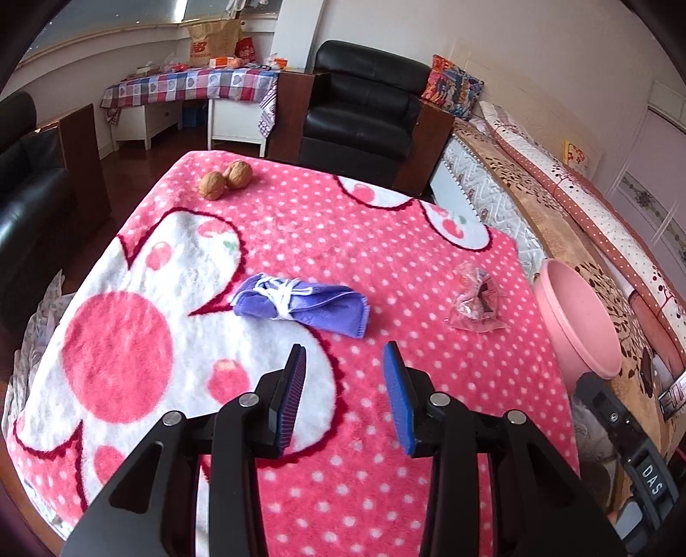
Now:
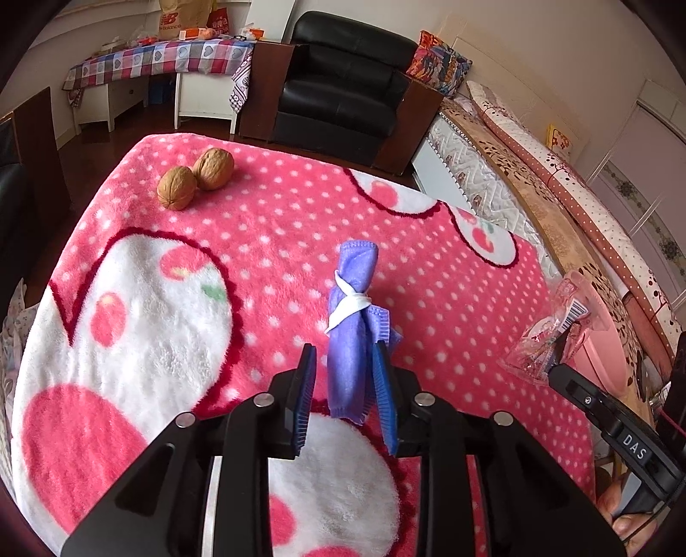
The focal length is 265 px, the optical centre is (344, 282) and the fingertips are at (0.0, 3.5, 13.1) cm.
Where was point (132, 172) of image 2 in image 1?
[180, 174]
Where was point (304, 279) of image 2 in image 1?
[290, 242]
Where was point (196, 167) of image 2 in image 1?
[226, 173]
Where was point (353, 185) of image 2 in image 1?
[339, 187]
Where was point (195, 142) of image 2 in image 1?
[225, 157]
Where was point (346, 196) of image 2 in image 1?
[333, 194]
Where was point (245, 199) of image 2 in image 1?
[259, 195]
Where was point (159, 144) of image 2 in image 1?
[199, 157]
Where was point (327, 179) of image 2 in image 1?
[319, 182]
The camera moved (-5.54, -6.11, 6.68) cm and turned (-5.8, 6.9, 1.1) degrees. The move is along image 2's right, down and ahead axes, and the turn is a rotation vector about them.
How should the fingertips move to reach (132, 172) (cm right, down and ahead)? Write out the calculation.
Same point in image 1: (180, 174)
Lens distortion: noticeable, but triangulation still works here
Corrected for the turn = (180, 174) rotated by (5.8, -6.9, -1.1) degrees = (119, 133)
Shift in y = 133 - 172 = -39 px
Pixels from centre = 133 - 282 = -149 px
Depth = (focal length × move down - pixels from centre × move ahead) / shift = (265 × (-6.11) - (-149) × 6.68) / (-39) = (-1619.15 - (-995.32)) / (-39) = -623.83 / (-39) = 16.0 cm
Right of the camera ≈ -18.5 cm
Down from the camera ≈ -9.6 cm
From the fingertips = (right, down, depth) - fingertips = (-18.5, -9.6, 16.0) - (0.0, 3.5, 13.1) = (-18.5, -13.1, 2.9) cm
Between the fingers? no
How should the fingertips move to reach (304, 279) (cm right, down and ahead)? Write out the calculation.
Same point in image 1: (290, 242)
Lens distortion: small
Corrected for the turn = (290, 242) rotated by (5.8, -6.9, -1.1) degrees = (253, 214)
Shift in y = 214 - 279 = -65 px
Pixels from centre = 214 - 282 = -68 px
Depth = (focal length × move down - pixels from centre × move ahead) / shift = (265 × (-6.11) - (-68) × 6.68) / (-65) = (-1619.15 - (-454.24)) / (-65) = -1164.91 / (-65) = 17.9 cm
Right of the camera = (x - centre x) × depth / focal length = (304 - 344) × 17.9 / 265 = -2.7 cm
Down from the camera = (y - centre y) × depth / focal length = (279 - 282) × 17.9 / 265 = -0.2 cm
From the fingertips = (right, down, depth) - fingertips = (-2.7, -0.2, 17.9) - (0.0, 3.5, 13.1) = (-2.7, -3.7, 4.8) cm
Between the fingers? no
